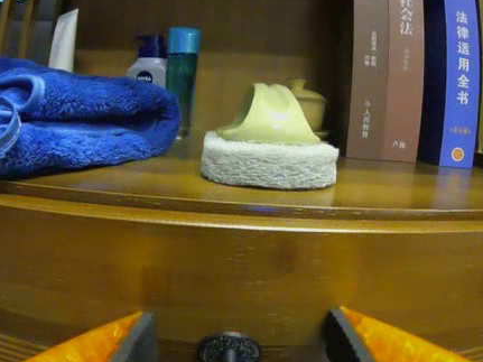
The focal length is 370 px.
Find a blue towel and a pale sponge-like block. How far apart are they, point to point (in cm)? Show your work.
Blue towel: pixel (15, 119), depth ≈ 13.0 cm
Pale sponge-like block: pixel (279, 166), depth ≈ 17.4 cm
Difference in the image plane ≈ 11.4 cm
Depth difference = 17.4 − 13.0 = 4.4 cm
Straight-line distance = √(difference in the image plane² + depth difference²) = √(11.4² + 4.4²) = 12.2 cm
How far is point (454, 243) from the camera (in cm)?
13.6
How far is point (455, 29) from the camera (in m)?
0.293
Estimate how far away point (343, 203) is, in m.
0.154
